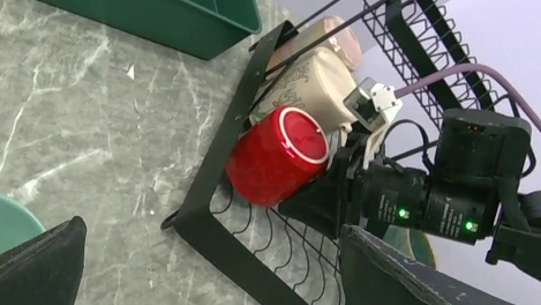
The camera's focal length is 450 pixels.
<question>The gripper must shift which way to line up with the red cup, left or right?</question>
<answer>Right, as far as I can tell.</answer>
